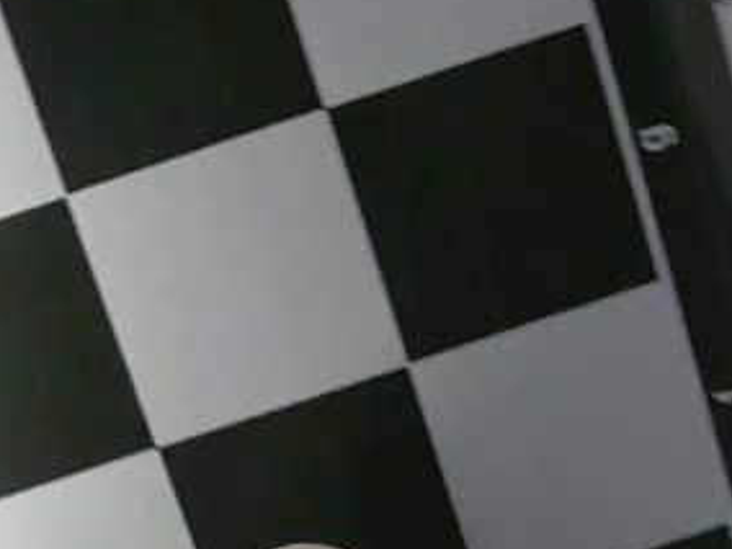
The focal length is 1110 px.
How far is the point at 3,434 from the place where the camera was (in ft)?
0.425

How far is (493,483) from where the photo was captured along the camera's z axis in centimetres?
13.5

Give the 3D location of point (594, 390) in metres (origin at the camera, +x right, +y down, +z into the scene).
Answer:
(0.027, 0.014, 0.135)

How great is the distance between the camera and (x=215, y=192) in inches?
5.08

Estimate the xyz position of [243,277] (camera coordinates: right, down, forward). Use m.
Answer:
(-0.015, 0.000, 0.130)

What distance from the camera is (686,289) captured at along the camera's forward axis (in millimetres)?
135

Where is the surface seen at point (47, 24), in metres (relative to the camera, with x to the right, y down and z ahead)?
(-0.036, -0.028, 0.125)

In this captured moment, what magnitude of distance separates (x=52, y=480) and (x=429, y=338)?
0.159 feet

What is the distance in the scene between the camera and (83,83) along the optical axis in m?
0.126

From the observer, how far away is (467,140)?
0.429 feet

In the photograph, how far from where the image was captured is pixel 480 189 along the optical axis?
13.1 cm

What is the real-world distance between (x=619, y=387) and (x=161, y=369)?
0.181ft

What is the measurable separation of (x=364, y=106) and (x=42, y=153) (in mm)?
38

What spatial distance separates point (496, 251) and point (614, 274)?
0.015m

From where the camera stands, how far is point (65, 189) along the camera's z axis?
0.418 feet

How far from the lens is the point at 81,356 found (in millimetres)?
130

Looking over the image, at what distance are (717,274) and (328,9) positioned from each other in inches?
2.20
